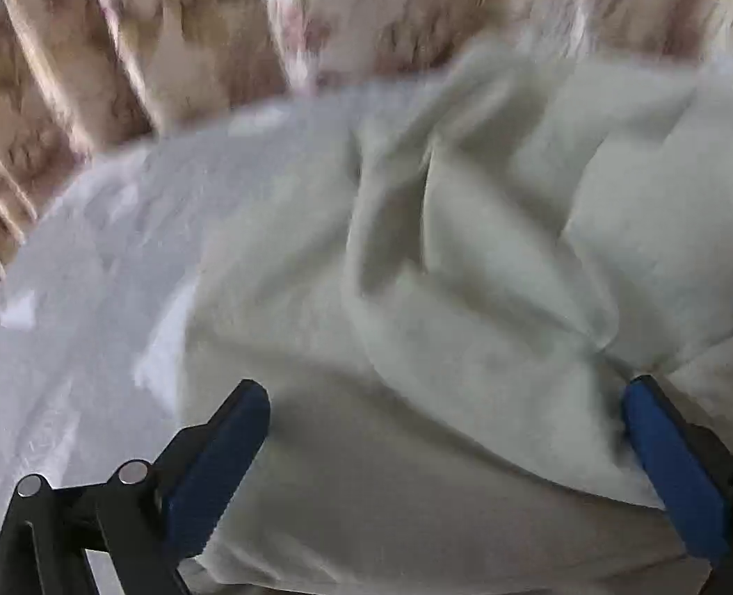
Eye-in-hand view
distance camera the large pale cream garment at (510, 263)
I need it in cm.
Roughly 11.7 centimeters
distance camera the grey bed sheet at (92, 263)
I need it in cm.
Roughly 27.3 centimeters
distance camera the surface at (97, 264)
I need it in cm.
Roughly 26.9 centimeters
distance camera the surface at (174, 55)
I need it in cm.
Roughly 35.2 centimeters
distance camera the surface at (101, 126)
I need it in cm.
Roughly 40.7 centimeters
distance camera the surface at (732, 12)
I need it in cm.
Roughly 24.8 centimeters
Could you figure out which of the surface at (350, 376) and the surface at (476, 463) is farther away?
The surface at (350, 376)
